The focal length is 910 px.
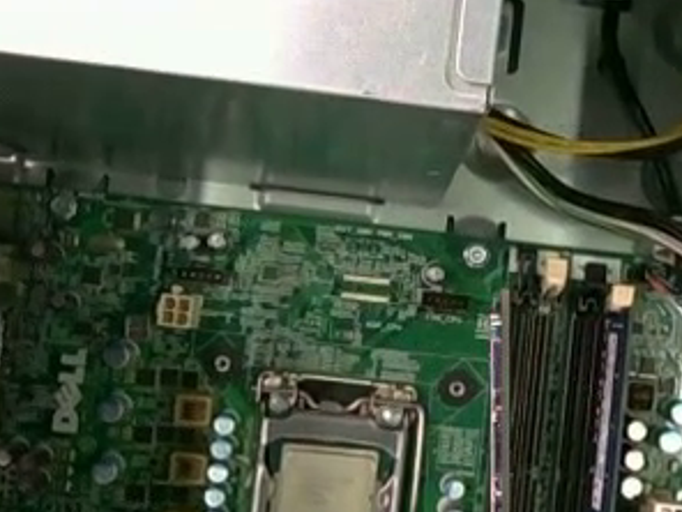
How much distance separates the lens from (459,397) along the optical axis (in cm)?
29.3

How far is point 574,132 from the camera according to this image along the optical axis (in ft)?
1.00

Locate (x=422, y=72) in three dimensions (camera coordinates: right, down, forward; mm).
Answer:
(14, -31, 156)

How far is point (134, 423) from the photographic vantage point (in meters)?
0.30

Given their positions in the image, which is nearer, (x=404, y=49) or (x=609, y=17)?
(x=404, y=49)

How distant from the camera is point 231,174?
0.29m

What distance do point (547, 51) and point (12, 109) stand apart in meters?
0.18

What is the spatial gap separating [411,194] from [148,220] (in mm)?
85

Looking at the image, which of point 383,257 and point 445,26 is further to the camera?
point 383,257

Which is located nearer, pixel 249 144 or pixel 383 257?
pixel 249 144

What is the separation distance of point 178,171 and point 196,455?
0.09 m

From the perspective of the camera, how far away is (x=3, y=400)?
0.985 ft

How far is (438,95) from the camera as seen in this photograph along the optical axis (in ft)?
0.51

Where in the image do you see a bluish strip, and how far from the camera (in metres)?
[609, 462], 0.271 metres

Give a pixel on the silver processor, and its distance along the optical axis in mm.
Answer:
(328, 494), 287 mm

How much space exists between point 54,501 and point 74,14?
187mm

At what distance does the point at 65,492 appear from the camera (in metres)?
0.30

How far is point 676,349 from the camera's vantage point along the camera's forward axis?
0.29 metres

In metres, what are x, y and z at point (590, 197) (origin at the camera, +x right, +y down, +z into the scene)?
(0.082, -0.019, 0.292)
